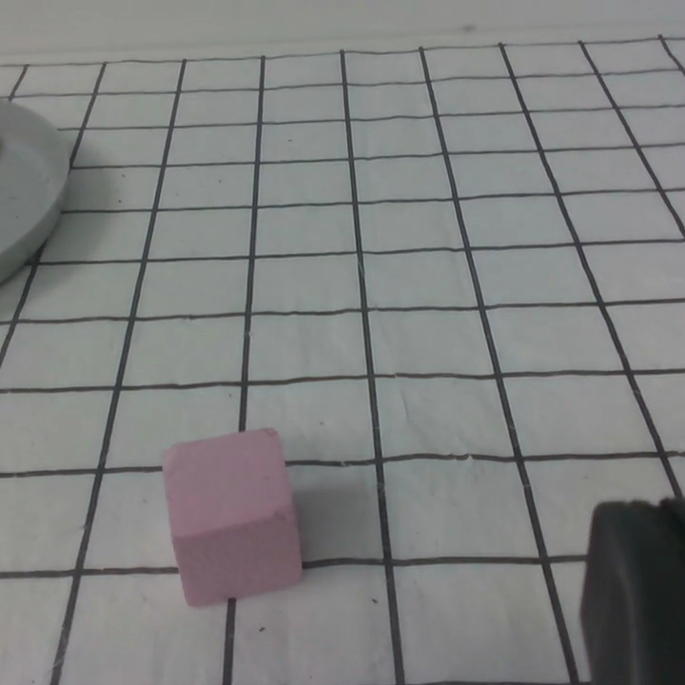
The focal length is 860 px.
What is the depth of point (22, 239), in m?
0.367
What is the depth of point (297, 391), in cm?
32.3
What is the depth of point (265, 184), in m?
0.429
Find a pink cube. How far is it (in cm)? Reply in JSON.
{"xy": [236, 543], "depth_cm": 24.1}
